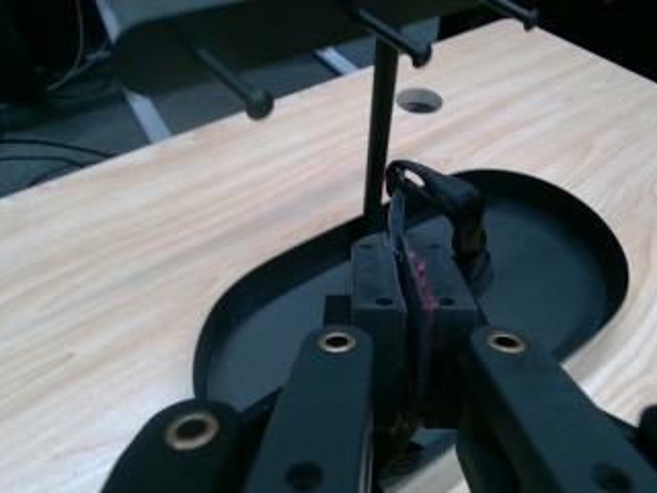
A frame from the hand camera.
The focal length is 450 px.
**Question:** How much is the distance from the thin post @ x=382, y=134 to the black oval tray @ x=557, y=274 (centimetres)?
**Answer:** About 17.5 centimetres, straight-line.

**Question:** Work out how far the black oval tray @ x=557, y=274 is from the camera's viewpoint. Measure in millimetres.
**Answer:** About 315 millimetres from the camera.

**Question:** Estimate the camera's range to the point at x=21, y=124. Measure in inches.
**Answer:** About 58.6 inches from the camera.

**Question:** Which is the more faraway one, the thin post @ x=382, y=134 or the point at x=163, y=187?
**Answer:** The point at x=163, y=187 sits farther back.

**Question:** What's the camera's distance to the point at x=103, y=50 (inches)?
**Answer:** 65.6 inches or so.

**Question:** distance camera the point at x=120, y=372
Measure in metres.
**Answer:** Roughly 0.277 metres.

